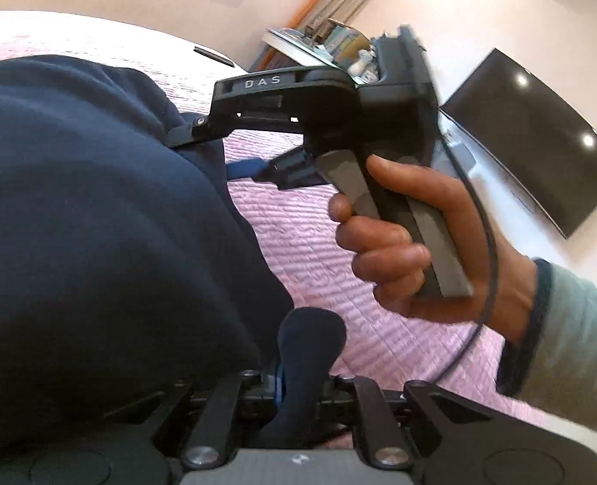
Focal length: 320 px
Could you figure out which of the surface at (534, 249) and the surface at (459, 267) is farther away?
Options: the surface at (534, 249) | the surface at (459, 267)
the surface at (534, 249)

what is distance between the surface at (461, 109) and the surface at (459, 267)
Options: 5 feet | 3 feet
5 feet

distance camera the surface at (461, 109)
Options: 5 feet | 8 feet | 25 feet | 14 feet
5 feet

